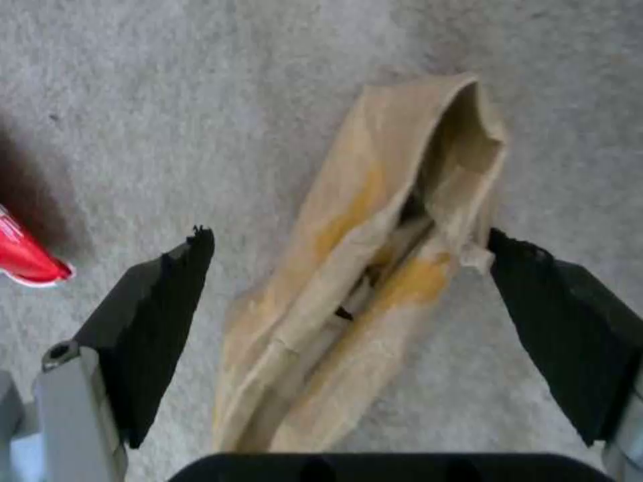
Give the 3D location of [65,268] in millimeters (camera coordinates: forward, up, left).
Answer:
(194, -12, 154)

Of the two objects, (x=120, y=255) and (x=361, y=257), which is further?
(x=120, y=255)

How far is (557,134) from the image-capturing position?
0.139m

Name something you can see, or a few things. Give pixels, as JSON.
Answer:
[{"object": "tan scrap", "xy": [361, 281]}]

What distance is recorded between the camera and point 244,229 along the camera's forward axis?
0.181 metres

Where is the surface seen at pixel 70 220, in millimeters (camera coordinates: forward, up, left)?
(206, 10, 161)

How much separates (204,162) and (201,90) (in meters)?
0.028

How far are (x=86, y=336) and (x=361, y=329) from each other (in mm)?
87

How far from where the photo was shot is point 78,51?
180mm

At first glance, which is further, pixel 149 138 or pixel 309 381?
pixel 149 138

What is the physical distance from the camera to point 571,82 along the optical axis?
134 mm

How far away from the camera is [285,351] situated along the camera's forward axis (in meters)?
0.141

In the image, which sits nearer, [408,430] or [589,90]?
[589,90]

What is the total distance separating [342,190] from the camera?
0.137 m

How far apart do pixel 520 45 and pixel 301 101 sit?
96mm

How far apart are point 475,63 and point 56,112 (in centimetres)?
22.9

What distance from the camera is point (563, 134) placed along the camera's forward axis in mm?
139

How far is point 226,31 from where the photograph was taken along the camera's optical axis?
16.0 cm
